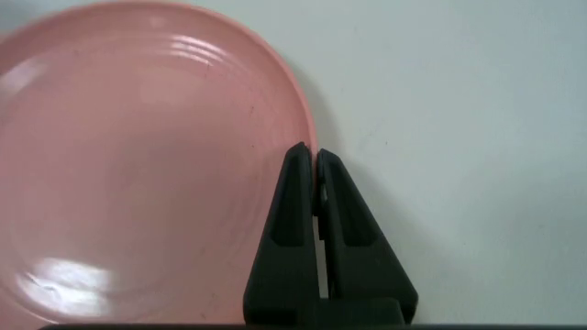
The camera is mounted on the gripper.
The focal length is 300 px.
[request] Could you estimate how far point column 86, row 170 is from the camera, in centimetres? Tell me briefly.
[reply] That's 13.9 cm.
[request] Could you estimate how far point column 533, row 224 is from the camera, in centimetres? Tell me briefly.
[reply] That's 11.3 cm.
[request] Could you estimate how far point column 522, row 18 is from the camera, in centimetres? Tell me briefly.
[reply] That's 15.1 cm.
